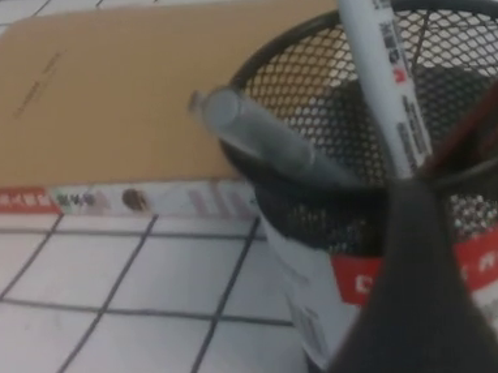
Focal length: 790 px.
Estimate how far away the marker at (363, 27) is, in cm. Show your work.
Real size ≈ 1.4 cm
Opposite edges: (345, 33), (394, 19)
Size in pixels = √((394 - 345)² + (33 - 19)²) = 51 px
Distance = focal length × real size / size in pixels = 790 × 1.4 / 51 = 21.7 cm
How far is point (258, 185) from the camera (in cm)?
18.6
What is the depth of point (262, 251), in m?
0.308
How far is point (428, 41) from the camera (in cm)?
23.7
